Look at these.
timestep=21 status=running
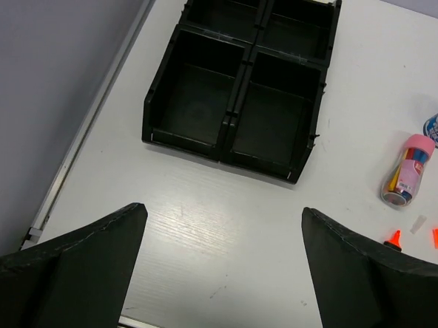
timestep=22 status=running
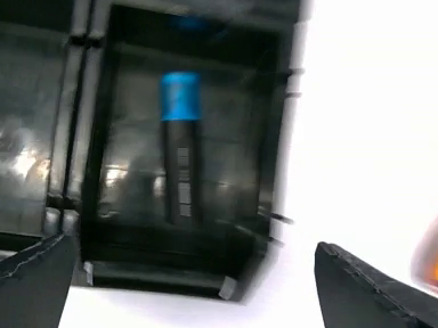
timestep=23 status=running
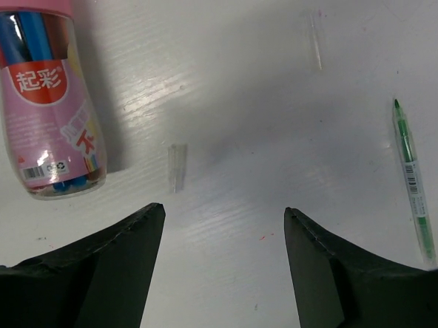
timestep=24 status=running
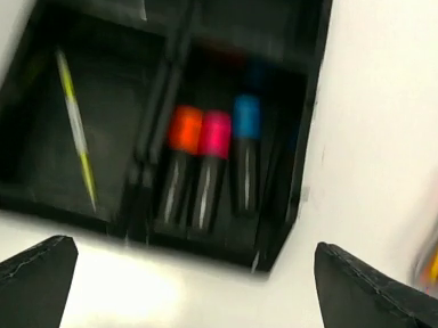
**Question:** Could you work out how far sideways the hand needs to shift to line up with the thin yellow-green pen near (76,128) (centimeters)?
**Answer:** 11.8cm to the left

